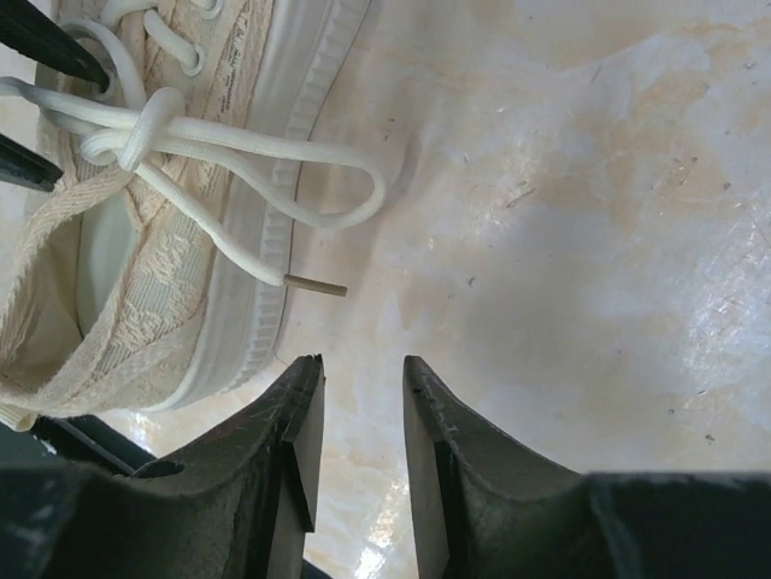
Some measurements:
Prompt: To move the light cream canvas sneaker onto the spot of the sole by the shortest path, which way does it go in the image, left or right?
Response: right

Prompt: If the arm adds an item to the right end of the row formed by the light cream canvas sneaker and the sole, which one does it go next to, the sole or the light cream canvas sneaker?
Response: the sole

